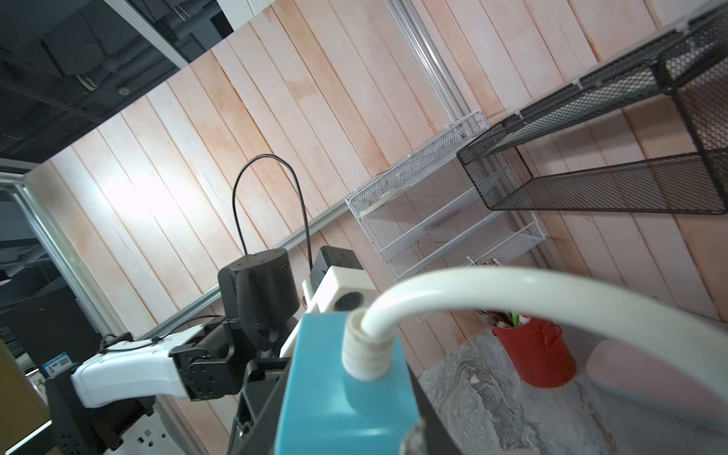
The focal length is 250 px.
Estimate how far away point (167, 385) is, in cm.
25.9
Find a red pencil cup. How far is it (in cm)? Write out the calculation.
Location: (537, 349)
Opposite edges: (525, 324), (550, 387)
Apparent size = sqrt((550 - 525)^2 + (387 - 324)^2) = 68 px
Real size: about 10.8 cm
Distance from the camera = focal length * real size / apparent size = 250 * 10.8 / 68 = 39.7 cm
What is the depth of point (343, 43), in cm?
63.2
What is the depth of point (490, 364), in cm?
51.7
